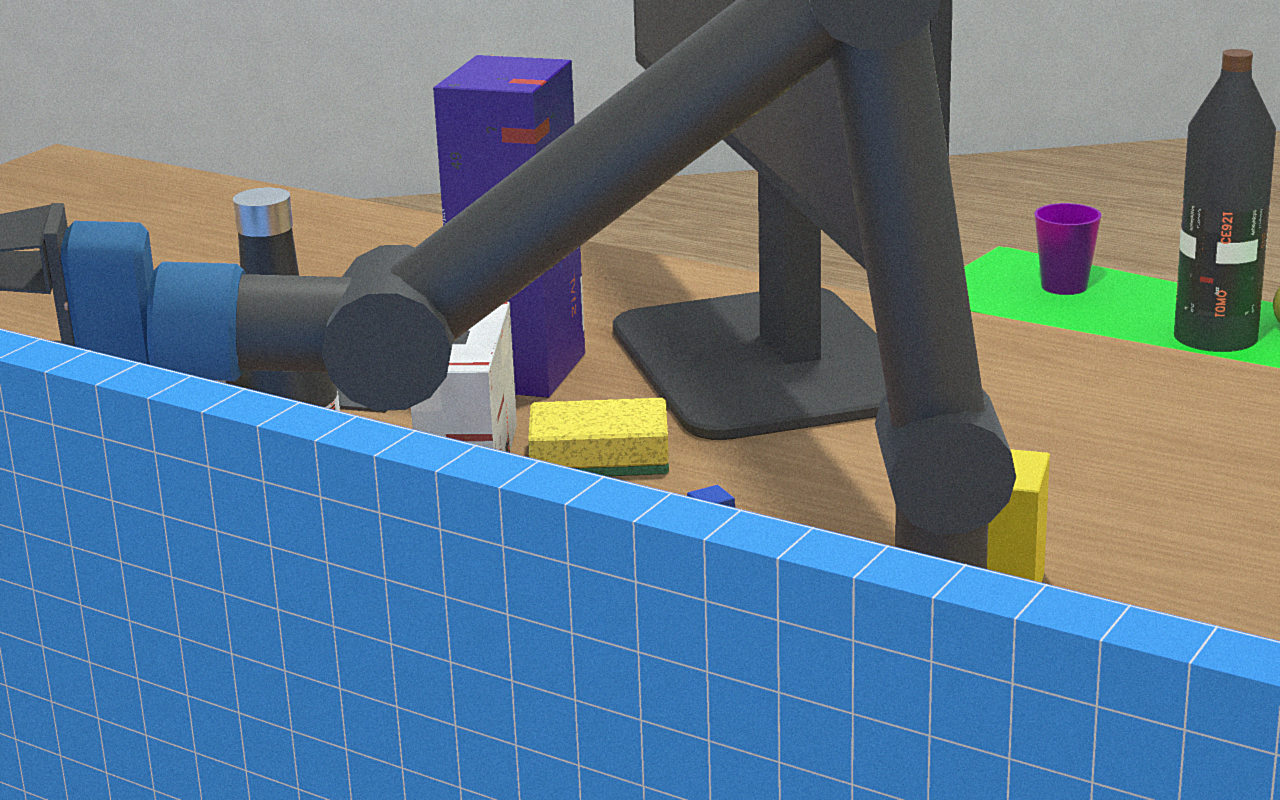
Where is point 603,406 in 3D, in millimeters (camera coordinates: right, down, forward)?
(-23, 4, 1415)

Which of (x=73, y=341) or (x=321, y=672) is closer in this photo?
(x=321, y=672)

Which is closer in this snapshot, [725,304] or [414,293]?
[414,293]

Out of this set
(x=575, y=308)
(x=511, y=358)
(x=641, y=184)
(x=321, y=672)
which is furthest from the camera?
(x=575, y=308)

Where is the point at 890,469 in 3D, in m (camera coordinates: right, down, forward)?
(0.118, 0.033, 1.049)

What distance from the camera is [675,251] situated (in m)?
3.950

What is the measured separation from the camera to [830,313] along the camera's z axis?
1596 mm

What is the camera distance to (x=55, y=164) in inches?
79.14

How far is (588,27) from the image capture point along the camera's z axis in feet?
13.768

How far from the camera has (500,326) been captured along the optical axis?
1386 millimetres

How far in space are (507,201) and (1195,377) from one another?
65.6cm

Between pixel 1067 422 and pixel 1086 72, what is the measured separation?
10.030 ft

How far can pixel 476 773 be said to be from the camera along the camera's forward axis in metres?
0.668

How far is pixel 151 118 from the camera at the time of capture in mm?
4156

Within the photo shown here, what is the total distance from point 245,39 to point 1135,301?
2144mm

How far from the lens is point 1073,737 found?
0.548 metres

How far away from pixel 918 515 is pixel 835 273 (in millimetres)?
2793
